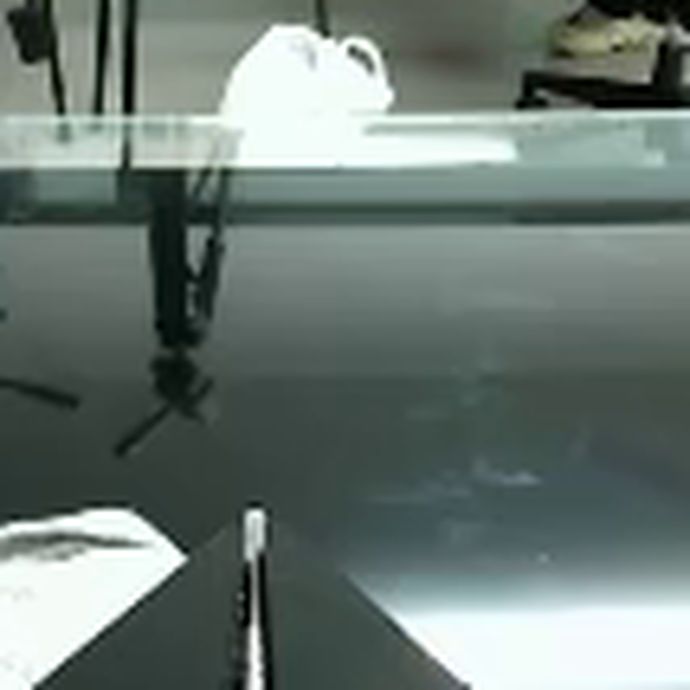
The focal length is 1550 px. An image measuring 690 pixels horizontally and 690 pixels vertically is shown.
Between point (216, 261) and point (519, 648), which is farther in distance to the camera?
point (216, 261)

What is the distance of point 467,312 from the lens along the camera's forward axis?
2.736 ft

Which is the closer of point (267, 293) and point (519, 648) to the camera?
point (519, 648)

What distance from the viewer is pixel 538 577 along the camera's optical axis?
0.647m

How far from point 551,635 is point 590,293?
0.285 meters

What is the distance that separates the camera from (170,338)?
2.612 feet

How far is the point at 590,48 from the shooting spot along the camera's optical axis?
3237 mm

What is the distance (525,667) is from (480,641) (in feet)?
0.068

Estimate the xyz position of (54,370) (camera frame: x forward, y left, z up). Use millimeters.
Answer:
(764, 144, -13)

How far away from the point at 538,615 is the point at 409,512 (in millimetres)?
81

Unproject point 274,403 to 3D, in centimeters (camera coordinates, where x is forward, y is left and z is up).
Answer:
(75.0, 3.4, -2.8)

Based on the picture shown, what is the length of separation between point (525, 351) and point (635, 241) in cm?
14.8

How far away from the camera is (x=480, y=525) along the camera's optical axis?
67.5 cm

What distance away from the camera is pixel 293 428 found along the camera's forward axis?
731 mm

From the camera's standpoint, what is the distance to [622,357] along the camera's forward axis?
2.625 ft

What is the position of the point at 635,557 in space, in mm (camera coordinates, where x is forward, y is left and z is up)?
(661, -122, -90)

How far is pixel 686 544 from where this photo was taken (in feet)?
2.202

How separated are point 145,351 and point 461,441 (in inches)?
6.70

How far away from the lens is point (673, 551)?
0.666 meters

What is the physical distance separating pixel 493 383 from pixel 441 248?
14.3 cm
